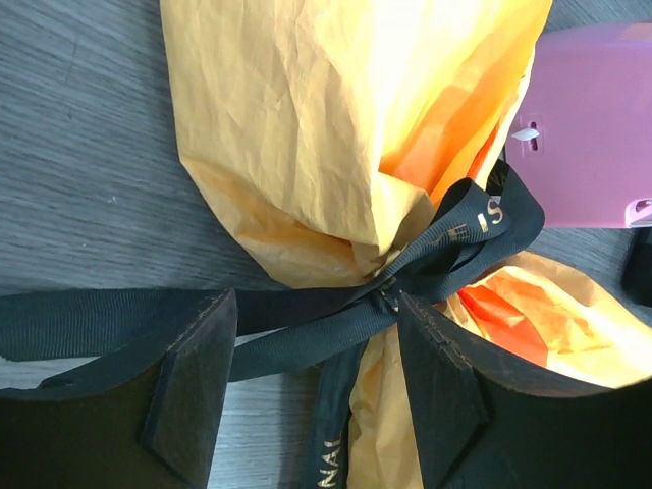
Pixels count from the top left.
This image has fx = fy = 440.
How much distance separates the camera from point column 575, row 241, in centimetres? Approximately 33.0 centimetres.
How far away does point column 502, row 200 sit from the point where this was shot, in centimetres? Approximately 17.4 centimetres.
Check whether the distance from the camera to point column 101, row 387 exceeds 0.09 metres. No.
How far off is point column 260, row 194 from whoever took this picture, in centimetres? Approximately 15.1 centimetres.
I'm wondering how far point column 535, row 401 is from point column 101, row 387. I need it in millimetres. Approximately 62 millimetres.
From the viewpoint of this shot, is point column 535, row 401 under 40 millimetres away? No.
